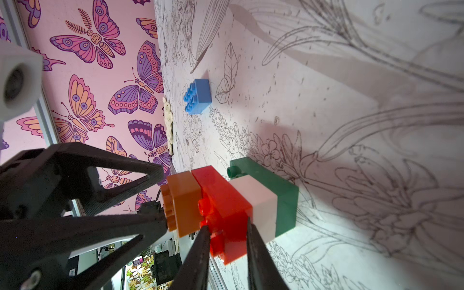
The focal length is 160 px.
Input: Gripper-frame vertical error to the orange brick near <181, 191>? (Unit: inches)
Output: 0.4 in up
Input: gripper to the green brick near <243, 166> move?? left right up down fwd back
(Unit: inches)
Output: 0.5 in to the right; 0.2 in up; 2.2 in forward
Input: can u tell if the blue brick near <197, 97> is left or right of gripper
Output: left
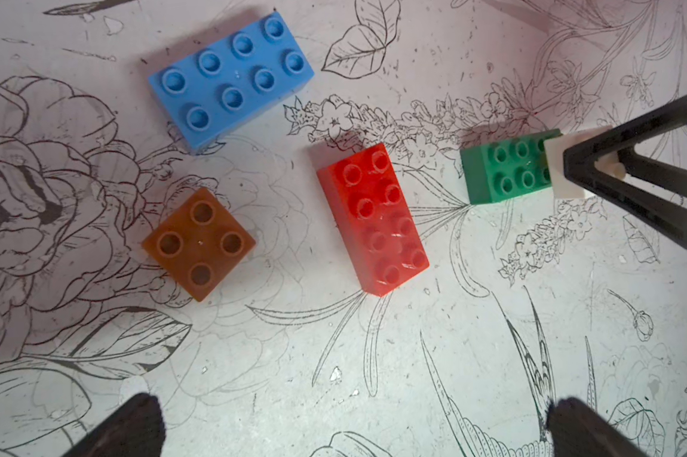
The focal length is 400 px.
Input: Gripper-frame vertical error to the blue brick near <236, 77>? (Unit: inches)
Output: 2.0 in up
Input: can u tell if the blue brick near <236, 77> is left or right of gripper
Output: left
